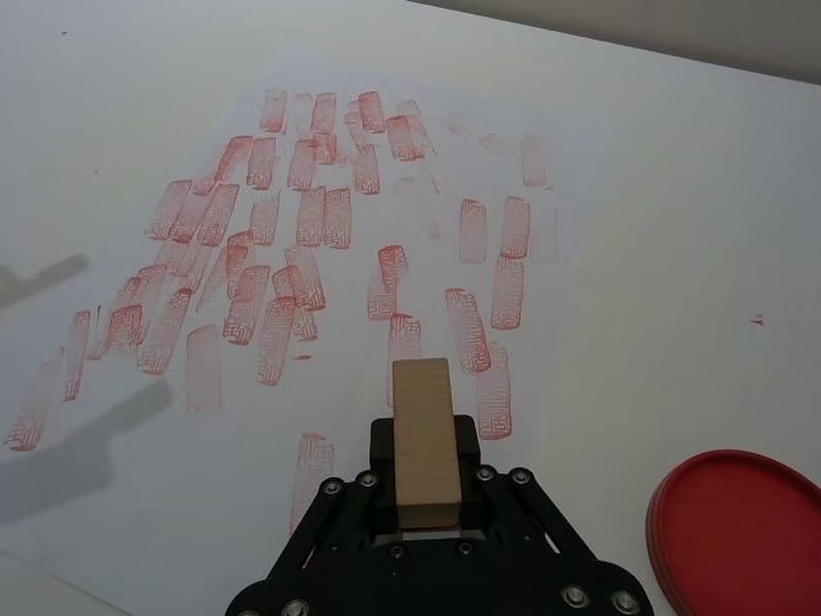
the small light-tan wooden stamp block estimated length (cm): 5.1
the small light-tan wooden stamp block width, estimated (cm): 1.8
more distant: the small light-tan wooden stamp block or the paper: paper
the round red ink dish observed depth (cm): 14.9
